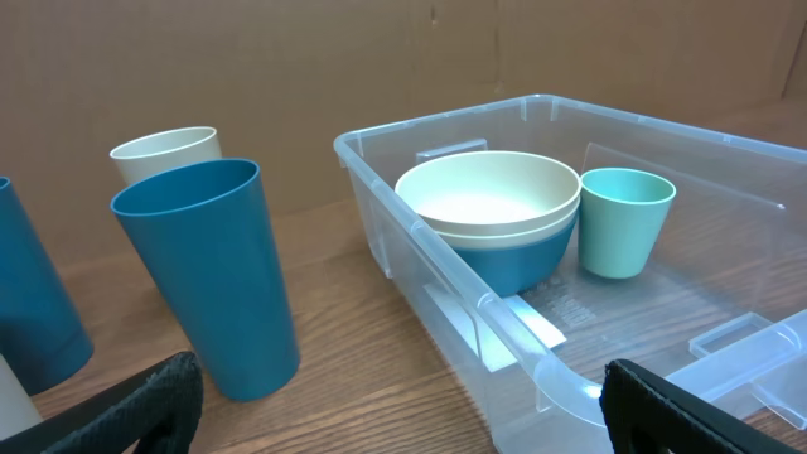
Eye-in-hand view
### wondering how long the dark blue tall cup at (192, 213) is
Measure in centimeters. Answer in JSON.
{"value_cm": 17.8}

